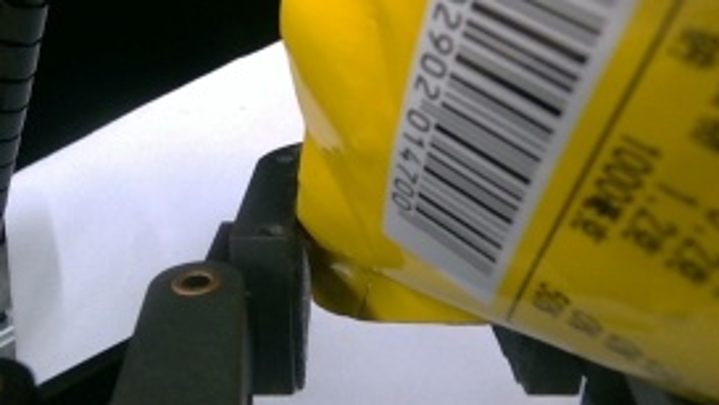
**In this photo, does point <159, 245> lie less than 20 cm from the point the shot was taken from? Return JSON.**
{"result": false}

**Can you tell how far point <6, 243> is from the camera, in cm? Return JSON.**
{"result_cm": 33.5}

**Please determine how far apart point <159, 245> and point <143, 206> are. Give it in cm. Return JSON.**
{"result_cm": 3.5}

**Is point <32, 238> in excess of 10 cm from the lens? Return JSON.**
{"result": true}

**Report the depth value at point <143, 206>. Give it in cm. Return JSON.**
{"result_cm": 32.4}

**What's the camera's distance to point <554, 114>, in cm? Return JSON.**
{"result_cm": 4.9}

